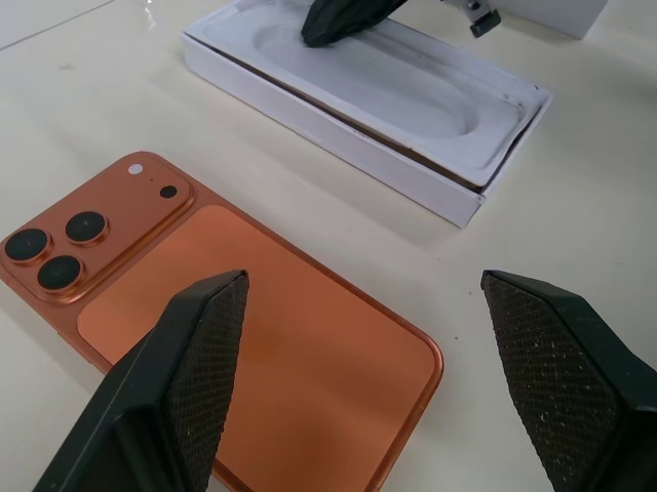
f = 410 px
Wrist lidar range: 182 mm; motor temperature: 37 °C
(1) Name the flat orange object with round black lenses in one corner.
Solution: A smartphone, or a model of one.
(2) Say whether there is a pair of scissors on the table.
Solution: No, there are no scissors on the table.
(3) camera to point [375, 425] longer than camera to the white box at [339, 133]?
Solution: No
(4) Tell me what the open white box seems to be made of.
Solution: It seems to be made of cardboard.
(5) If I'm looking through this camera, how far away is point [384, 244] in meters?
Solution: 0.180
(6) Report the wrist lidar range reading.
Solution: The wrist lidar range reading is 182 mm.
